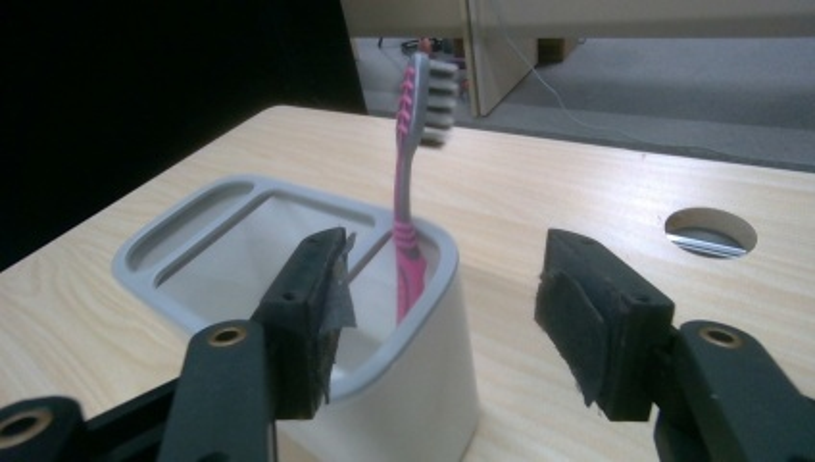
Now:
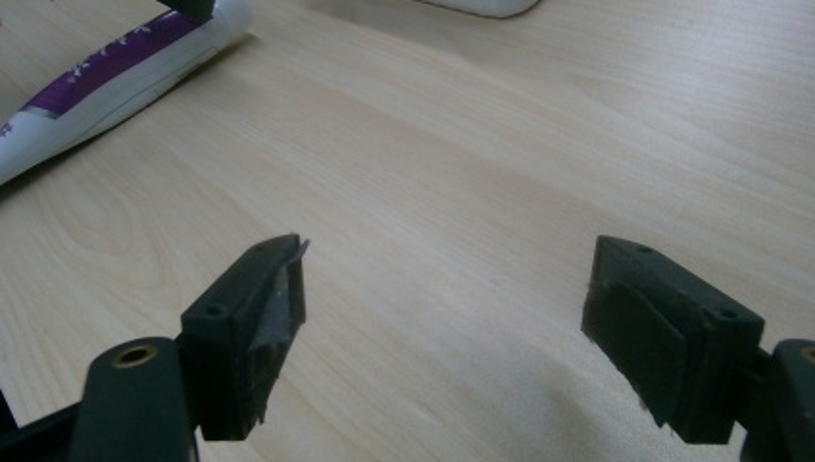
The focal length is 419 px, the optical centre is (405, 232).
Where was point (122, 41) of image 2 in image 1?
out of view
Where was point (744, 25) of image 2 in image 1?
out of view
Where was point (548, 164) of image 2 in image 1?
out of view
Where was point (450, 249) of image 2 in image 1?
out of view
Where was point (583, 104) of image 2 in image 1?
out of view
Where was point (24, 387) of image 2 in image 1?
out of view
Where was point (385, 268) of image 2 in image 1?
out of view
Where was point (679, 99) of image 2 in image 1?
out of view
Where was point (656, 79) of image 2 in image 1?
out of view
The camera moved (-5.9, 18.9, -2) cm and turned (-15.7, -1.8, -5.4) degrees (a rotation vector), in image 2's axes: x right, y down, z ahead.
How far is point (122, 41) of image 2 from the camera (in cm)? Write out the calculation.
Same point in image 1: out of view, so can't triangulate
Estimated depth ~ 22.5 cm
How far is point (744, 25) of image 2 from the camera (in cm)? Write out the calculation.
Same point in image 1: out of view, so can't triangulate
Estimated depth ~ 20.0 cm
